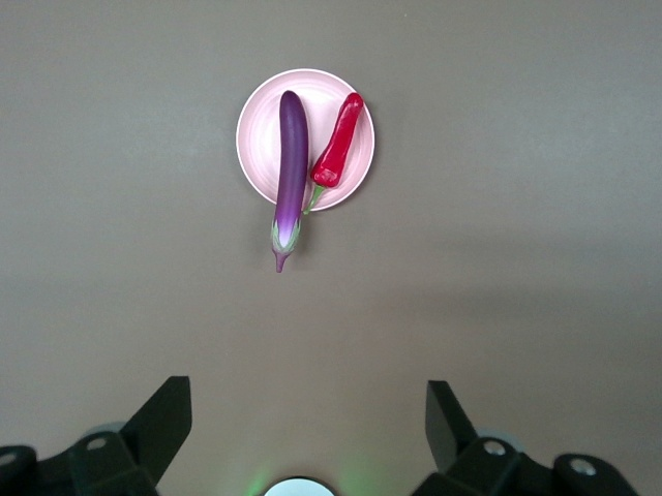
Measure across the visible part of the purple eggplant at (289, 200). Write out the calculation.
Real size: about 22.9 cm
Edges: (286, 259), (296, 94)
Size in pixels = sqrt((296 - 286)^2 + (259 - 94)^2) = 165 px
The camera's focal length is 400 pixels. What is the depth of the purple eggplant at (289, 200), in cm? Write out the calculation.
Distance = focal length * real size / size in pixels = 400 * 22.9 / 165 = 55.5 cm
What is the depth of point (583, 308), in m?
0.620
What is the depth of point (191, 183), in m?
0.611
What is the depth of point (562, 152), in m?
0.581
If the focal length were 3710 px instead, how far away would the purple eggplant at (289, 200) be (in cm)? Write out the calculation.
Distance = focal length * real size / size in pixels = 3710 * 22.9 / 165 = 514.9 cm
